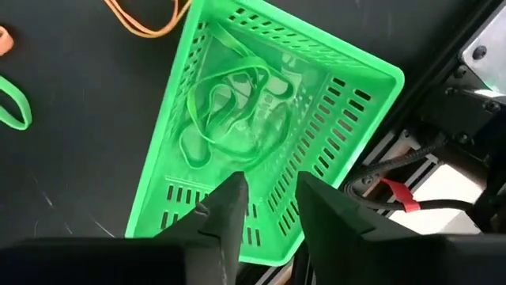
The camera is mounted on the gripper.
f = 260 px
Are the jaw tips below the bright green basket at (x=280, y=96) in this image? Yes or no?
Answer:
Yes.
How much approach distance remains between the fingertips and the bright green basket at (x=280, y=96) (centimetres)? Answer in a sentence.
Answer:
To be level with the bright green basket at (x=280, y=96), the gripper must still advance 8.6 centimetres.
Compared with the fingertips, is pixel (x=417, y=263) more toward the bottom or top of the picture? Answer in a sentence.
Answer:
Pixel (x=417, y=263) is closer to the bottom edge than the fingertips.
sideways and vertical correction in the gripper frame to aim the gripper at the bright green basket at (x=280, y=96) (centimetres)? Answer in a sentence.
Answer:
The in-plane displacement from the gripper axis to the bright green basket at (x=280, y=96) amounts to 1.0 centimetres right and 2.1 centimetres up.
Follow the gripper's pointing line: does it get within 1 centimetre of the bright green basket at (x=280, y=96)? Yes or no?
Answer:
No
